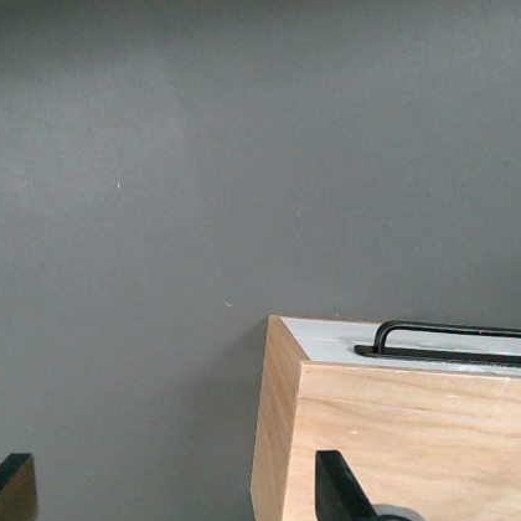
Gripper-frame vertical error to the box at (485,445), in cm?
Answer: down 9.5 centimetres
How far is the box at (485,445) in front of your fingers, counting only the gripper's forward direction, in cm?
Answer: approx. 27.1 centimetres
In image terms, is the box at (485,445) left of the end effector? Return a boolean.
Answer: false
